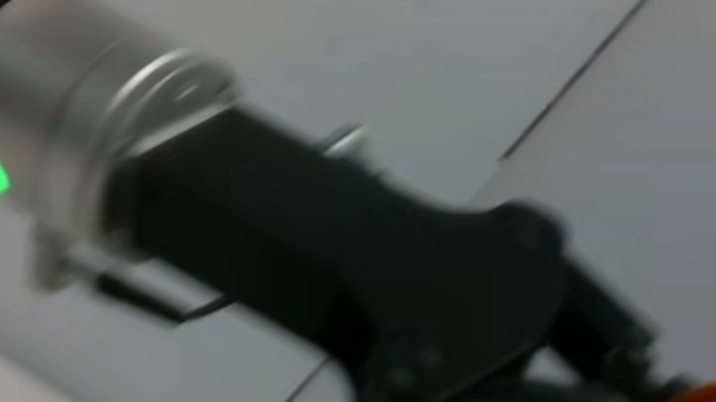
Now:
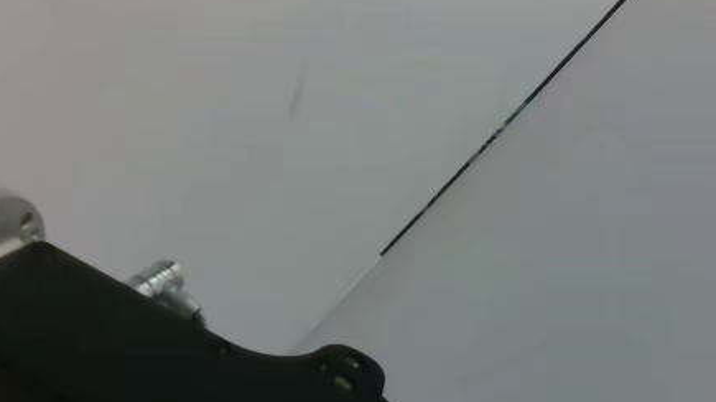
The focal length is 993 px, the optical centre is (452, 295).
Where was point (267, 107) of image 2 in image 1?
[392, 2]
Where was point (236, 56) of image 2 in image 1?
out of view
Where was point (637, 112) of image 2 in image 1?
out of view
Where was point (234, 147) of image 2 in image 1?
[361, 44]
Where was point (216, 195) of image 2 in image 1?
[345, 93]
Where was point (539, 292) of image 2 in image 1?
[669, 181]
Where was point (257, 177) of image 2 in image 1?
[384, 74]
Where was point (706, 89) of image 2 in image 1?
out of view
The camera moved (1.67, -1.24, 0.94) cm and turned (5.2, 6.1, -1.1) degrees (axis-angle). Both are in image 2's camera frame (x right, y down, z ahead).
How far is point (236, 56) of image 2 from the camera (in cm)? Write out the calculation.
Same point in image 1: out of view, so can't triangulate
Depth ≈ 73.7 cm
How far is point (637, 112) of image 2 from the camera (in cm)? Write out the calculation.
Same point in image 1: out of view, so can't triangulate
Depth ≈ 82.0 cm
